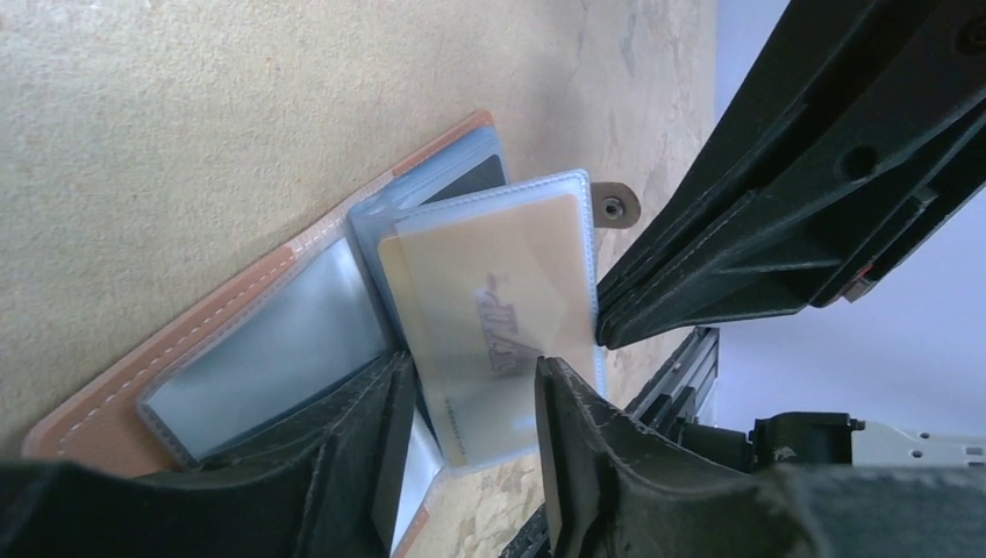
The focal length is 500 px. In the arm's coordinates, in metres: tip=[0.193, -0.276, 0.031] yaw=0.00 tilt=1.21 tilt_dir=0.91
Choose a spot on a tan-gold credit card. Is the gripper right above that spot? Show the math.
Tan-gold credit card: at (487, 260)
Where the gripper would land: (474, 364)
Error right in the image ~ -0.007 m (as if seen from straight overhead; perspective puts the point's pixel right of the landing spot)
Error up in the image ~ 0.031 m
Image right, in the arm's axes = (cos(yaw), sin(yaw)) = (cos(0.00), sin(0.00)) = (1.000, 0.000)
Image up, in the arm's axes = (-sin(yaw), cos(yaw)) = (0.000, 1.000)
Move = error right * image right + error up * image up = -0.007 * (1.000, 0.000) + 0.031 * (0.000, 1.000) = (-0.007, 0.031) m
Target = tip + move = (0.193, -0.276) + (-0.007, 0.031) = (0.186, -0.245) m
Distance to move = sqrt((-0.007)**2 + 0.031**2) = 0.032 m
Lined up (within 0.02 m)? 0.032 >= 0.02, so no
